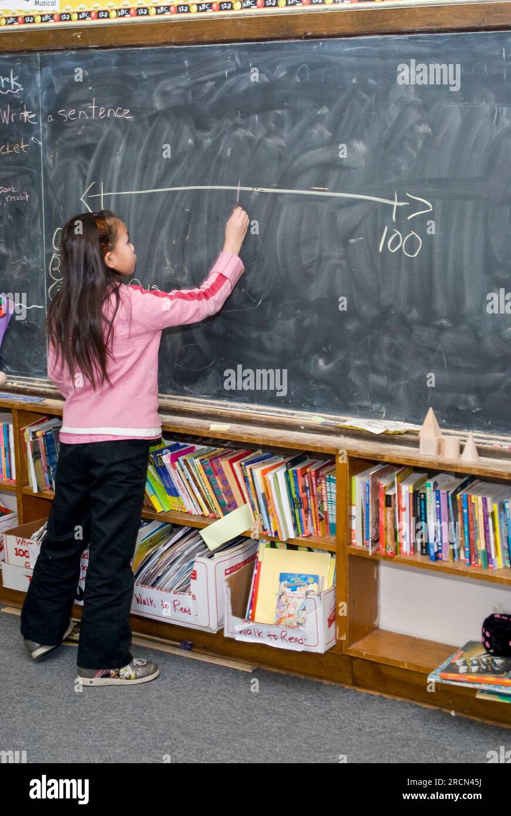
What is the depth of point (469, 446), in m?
2.545
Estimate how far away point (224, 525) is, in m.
2.971
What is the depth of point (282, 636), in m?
2.781
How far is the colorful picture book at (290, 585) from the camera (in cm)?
295.1
